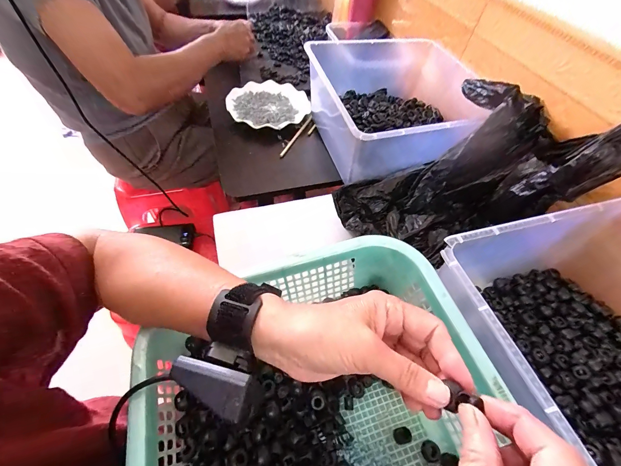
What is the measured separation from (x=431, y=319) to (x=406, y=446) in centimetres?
17.7

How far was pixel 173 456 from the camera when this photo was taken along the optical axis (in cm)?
24.1

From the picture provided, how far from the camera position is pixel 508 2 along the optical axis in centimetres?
45.8

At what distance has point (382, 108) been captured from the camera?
0.595m

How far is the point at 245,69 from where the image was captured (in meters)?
0.752

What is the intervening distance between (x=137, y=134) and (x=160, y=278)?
647 millimetres

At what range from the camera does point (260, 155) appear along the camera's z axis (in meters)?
0.590

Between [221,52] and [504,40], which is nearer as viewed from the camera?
[504,40]

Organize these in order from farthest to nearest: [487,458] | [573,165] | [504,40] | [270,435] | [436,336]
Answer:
[504,40], [573,165], [270,435], [436,336], [487,458]

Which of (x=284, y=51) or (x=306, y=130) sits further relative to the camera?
(x=284, y=51)

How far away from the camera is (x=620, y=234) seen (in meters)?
0.362

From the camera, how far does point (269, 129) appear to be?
1.987 ft

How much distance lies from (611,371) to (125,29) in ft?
3.580

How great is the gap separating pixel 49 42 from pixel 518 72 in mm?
803

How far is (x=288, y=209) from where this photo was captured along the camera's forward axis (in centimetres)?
51.2

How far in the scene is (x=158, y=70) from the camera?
52.0cm

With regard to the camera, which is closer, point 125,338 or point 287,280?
point 287,280

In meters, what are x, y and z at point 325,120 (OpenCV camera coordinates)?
(0.033, -0.249, 0.621)

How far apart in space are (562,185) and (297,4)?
1.140 m

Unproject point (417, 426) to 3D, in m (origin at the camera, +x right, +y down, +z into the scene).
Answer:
(0.114, 0.206, 0.300)

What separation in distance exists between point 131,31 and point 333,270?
2.562 ft

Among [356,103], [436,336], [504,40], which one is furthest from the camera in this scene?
[356,103]

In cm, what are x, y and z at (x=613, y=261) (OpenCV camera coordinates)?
(41.1, 3.9, 38.1)
